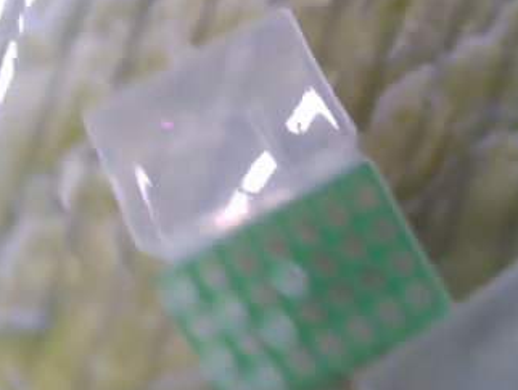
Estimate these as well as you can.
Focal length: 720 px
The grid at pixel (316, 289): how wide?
0.117 metres.
